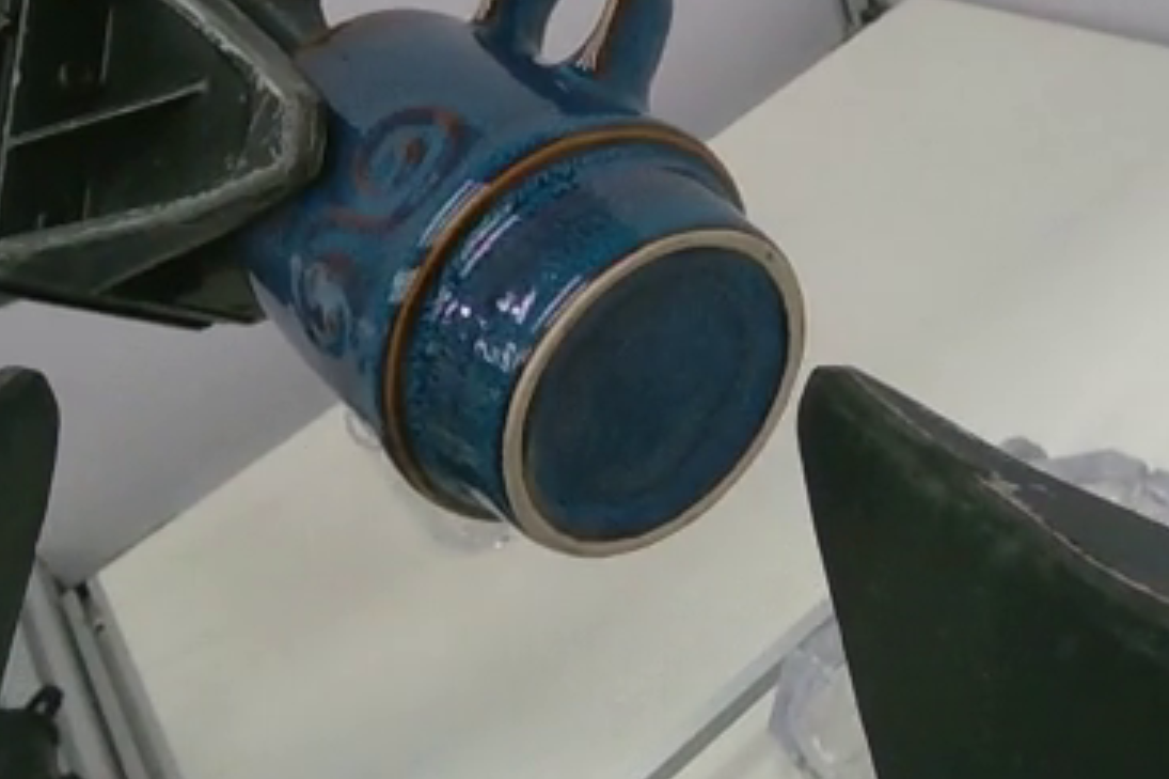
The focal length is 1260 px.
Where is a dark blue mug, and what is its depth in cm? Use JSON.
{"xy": [526, 277], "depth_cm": 15.5}
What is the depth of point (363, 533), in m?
0.698
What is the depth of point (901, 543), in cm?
11.7
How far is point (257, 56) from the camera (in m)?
0.195
